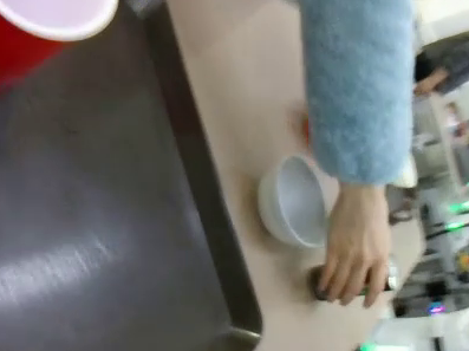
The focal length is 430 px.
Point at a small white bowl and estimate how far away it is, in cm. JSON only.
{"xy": [292, 181], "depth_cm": 52.2}
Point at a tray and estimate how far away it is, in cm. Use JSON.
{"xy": [85, 270], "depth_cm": 31.2}
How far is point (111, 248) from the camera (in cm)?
33.7
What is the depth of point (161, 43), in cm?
40.6
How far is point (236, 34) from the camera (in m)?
0.544
